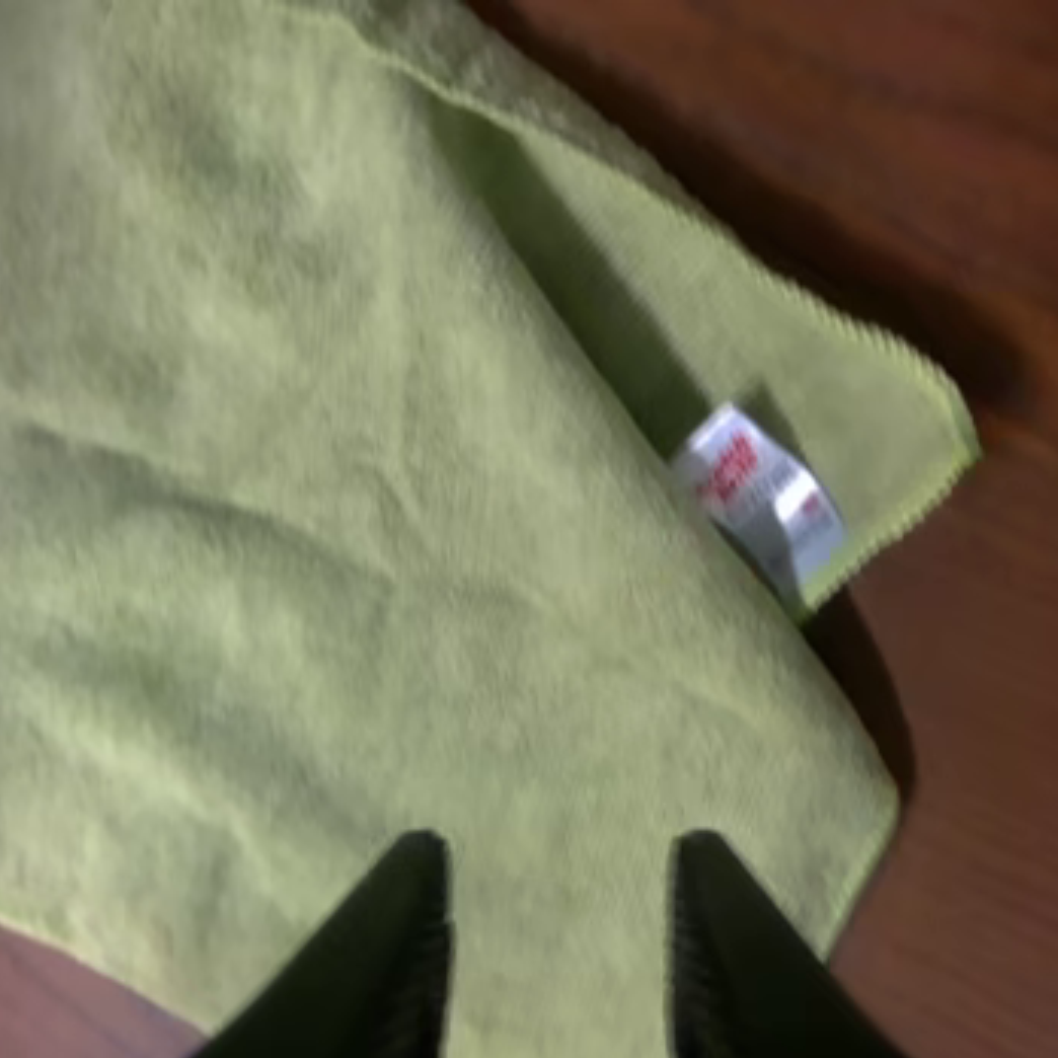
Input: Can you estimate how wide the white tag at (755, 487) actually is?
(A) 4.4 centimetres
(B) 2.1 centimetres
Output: (B)
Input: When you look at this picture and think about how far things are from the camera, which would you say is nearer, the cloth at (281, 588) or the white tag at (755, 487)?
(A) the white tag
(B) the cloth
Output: (A)
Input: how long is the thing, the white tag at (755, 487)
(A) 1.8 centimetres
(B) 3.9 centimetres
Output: (B)
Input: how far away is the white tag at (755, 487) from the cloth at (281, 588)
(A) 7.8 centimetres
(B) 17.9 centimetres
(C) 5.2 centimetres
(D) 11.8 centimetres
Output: (D)
